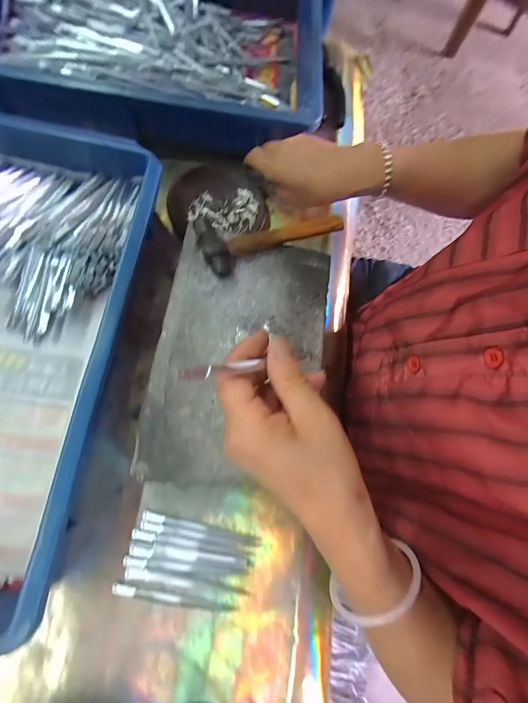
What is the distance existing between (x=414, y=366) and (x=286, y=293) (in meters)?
0.137

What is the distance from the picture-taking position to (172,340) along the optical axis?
12.08 inches

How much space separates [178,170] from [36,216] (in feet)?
0.586

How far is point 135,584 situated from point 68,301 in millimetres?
265

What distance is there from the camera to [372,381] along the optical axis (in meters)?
0.310

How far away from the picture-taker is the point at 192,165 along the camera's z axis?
0.437m

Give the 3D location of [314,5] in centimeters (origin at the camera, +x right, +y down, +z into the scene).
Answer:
(6.9, -47.4, 46.7)

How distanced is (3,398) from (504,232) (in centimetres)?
44.0

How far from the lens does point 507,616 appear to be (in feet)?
0.619

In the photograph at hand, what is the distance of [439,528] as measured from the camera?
26.6cm

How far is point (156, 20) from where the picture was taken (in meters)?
0.474

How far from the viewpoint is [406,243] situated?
1151mm

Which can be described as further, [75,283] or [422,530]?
[75,283]

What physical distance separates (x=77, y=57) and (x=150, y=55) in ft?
0.298

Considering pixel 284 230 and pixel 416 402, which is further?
pixel 284 230

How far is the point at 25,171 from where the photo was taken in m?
0.370

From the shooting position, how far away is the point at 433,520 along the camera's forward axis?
0.272 metres

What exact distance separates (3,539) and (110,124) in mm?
456

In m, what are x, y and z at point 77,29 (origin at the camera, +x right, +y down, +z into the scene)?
(-0.251, -0.433, 0.459)

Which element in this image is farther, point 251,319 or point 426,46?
point 426,46

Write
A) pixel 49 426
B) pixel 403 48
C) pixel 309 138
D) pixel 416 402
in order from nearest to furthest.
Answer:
pixel 416 402
pixel 49 426
pixel 309 138
pixel 403 48

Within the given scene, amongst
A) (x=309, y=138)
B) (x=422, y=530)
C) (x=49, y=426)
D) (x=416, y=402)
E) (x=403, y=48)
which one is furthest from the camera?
(x=403, y=48)

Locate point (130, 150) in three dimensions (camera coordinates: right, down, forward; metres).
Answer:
(-0.135, -0.205, 0.347)
